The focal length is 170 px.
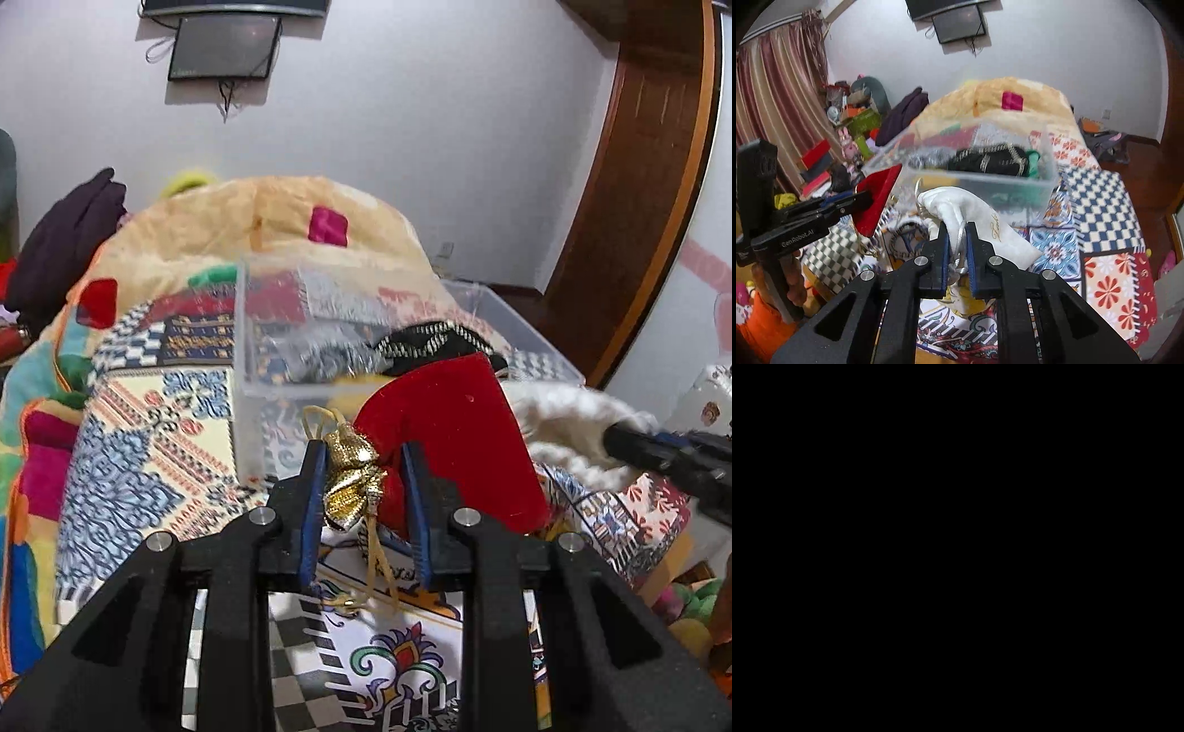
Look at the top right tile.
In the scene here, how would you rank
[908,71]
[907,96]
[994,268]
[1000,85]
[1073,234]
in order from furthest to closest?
[908,71] → [907,96] → [1000,85] → [1073,234] → [994,268]

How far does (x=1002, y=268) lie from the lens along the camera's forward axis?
0.226ft

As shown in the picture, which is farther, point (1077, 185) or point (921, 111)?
point (921, 111)

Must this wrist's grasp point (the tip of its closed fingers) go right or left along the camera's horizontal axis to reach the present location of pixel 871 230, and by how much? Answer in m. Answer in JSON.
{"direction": "left", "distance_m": 0.070}

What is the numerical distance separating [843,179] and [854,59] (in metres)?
1.58

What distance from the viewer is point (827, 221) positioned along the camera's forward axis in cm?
11.5

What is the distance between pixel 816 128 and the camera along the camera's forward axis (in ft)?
4.27

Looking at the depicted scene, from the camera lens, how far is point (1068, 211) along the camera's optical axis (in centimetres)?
19.3

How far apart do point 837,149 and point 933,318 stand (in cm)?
190.2

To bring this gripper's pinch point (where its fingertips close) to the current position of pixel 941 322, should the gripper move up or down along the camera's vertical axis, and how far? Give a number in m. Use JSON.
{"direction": "down", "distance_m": 0.094}

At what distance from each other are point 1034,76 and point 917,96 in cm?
94.4

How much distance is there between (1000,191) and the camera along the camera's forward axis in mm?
169

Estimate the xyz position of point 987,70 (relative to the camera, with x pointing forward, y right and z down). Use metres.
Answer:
(1.173, 0.265, -0.937)

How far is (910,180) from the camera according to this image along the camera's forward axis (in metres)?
0.21

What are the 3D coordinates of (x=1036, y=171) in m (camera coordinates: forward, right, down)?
(0.231, 0.118, -0.021)

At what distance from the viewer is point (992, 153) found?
9.39 inches

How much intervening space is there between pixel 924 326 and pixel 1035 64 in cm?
154.6

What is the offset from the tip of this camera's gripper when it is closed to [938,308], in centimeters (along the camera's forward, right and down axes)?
(1.1, -1.7, 8.5)

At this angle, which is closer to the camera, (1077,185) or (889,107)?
(1077,185)

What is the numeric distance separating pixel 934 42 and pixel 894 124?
3.118ft

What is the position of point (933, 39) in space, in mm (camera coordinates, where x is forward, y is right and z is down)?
(1063, -179, -1230)

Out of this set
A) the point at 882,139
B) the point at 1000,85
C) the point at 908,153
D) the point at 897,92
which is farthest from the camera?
the point at 897,92

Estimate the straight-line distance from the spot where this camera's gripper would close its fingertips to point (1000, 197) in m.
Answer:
0.07

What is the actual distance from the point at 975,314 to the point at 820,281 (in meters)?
0.23

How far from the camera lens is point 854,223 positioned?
161mm

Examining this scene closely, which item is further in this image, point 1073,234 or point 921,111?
point 921,111

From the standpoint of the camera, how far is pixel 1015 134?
0.47m
